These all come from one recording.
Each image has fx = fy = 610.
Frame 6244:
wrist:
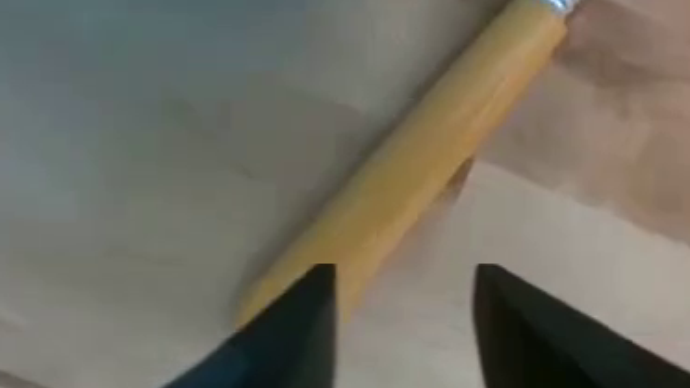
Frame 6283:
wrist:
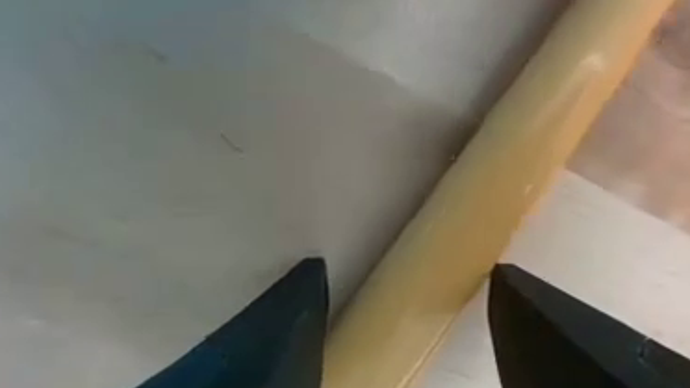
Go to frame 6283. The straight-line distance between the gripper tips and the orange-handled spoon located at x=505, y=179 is 1 inch.
